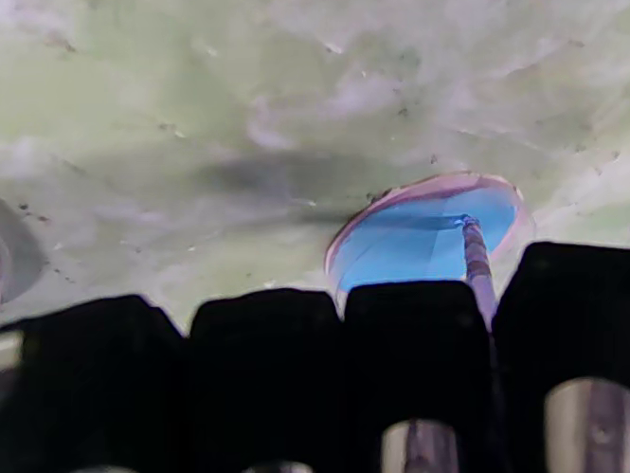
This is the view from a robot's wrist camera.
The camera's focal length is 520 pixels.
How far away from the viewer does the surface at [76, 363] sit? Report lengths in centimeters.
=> 8.3 cm
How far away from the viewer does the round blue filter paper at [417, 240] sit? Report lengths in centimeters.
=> 20.6 cm
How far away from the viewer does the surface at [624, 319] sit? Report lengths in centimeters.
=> 7.4 cm
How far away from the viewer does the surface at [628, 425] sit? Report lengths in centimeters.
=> 6.6 cm
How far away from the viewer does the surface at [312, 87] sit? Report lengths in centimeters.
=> 13.8 cm
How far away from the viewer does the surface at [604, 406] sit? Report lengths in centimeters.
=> 6.7 cm
